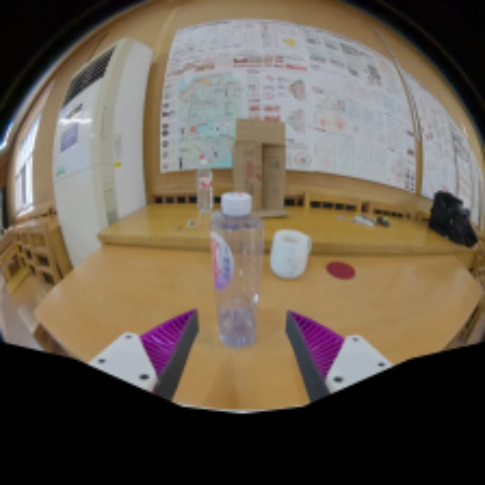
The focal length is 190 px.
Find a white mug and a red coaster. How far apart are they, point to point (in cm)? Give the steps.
White mug: at (291, 250), depth ≈ 41.2 cm
Red coaster: at (338, 269), depth ≈ 48.1 cm
Difference across the image ≈ 17.3 cm
Depth difference = 48.1 - 41.2 = 6.9 cm
Distance = √(difference across the image² + depth difference²) = √(17.3² + 6.9²) = 18.6 cm
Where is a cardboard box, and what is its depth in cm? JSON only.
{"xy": [260, 148], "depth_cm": 69.3}
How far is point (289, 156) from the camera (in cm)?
88.1
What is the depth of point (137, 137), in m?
0.786
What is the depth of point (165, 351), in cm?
9.1
